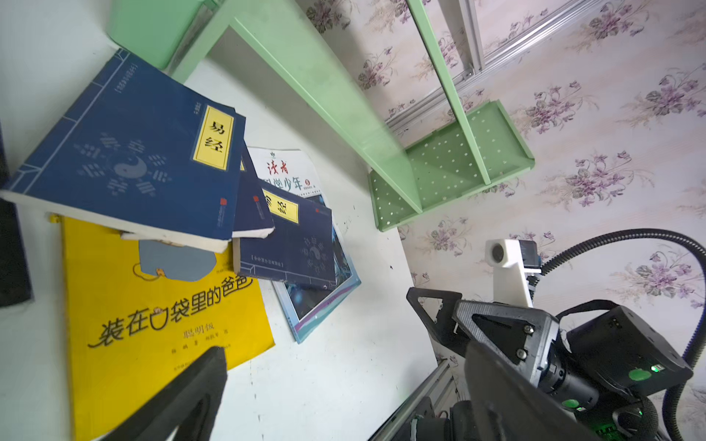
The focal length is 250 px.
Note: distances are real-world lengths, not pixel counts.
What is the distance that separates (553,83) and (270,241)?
851 mm

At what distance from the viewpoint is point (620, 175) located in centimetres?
58.8

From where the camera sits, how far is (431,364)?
0.628 m

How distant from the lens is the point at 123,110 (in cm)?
21.9

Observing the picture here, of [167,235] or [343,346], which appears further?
[343,346]

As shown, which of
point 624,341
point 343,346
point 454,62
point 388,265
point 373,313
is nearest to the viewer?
point 624,341

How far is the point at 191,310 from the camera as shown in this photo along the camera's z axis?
8.64 inches

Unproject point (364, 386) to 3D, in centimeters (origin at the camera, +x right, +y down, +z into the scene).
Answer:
(2.6, 25.1, 39.3)

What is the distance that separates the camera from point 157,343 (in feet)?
0.634

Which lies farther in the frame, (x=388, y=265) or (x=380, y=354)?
(x=388, y=265)

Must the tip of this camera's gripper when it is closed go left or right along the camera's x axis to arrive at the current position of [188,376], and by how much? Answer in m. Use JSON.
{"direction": "left", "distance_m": 0.049}

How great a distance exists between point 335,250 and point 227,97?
11.22 inches

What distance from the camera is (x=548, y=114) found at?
68.2 centimetres

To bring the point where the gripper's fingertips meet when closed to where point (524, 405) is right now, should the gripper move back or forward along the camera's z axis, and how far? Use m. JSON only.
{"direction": "back", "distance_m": 0.028}

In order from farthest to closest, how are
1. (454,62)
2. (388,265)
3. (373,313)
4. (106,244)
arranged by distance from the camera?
(454,62) > (388,265) > (373,313) > (106,244)

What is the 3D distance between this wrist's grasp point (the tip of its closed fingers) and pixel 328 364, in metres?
0.293

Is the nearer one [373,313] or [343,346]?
[343,346]

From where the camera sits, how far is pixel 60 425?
152 mm

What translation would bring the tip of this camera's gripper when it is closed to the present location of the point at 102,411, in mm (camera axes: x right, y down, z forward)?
(-157, 65, 64)

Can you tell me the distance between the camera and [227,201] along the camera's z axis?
0.240m

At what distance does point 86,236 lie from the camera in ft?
0.601

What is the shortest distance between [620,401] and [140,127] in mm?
531

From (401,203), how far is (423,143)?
0.546 ft

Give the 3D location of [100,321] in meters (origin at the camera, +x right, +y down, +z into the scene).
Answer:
(-0.173, 0.068, 0.173)

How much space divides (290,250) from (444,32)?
0.698 metres

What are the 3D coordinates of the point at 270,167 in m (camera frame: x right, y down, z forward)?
(-0.121, -0.074, 0.389)

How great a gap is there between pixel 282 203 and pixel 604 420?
0.436 metres
